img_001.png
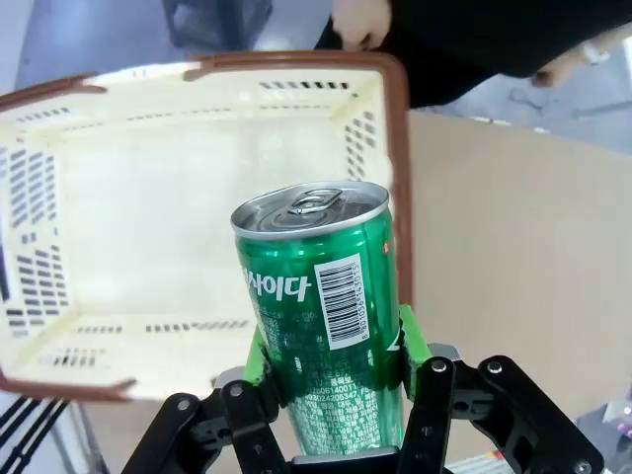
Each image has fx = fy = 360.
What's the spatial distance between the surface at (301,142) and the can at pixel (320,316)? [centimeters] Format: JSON {"estimate_cm": 35.1}
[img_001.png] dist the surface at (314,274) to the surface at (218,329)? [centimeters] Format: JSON {"estimate_cm": 33.8}
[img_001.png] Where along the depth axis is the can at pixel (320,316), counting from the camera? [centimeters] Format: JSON {"estimate_cm": 10.5}
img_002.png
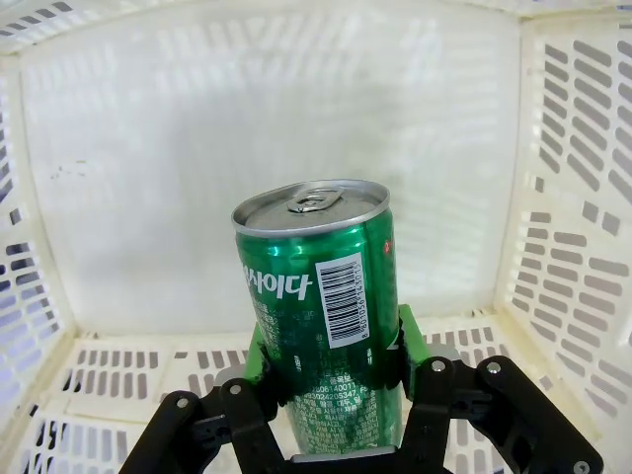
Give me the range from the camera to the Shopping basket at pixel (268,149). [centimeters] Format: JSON {"estimate_cm": 21.5}
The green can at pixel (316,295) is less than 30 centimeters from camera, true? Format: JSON {"estimate": true}
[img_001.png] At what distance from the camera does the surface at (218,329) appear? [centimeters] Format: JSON {"estimate_cm": 40.4}
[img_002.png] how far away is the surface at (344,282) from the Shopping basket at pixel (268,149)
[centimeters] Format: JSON {"estimate_cm": 13.7}
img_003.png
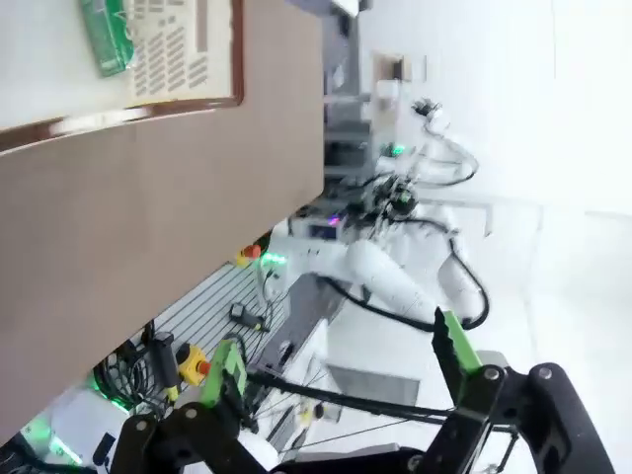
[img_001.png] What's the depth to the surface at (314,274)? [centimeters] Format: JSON {"estimate_cm": 10.0}
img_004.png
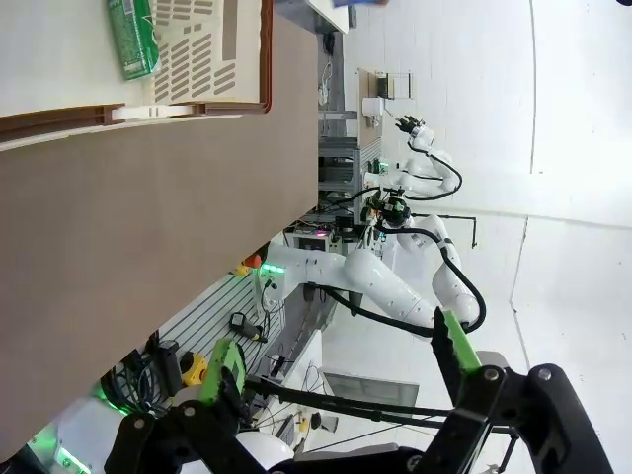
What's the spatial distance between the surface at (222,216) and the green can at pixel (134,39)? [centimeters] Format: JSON {"estimate_cm": 40.0}
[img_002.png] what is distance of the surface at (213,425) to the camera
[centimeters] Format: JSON {"estimate_cm": 9.4}
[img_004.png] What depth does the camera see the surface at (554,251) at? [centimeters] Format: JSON {"estimate_cm": 414.8}
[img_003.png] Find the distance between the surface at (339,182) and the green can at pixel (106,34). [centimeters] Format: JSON {"estimate_cm": 262.7}
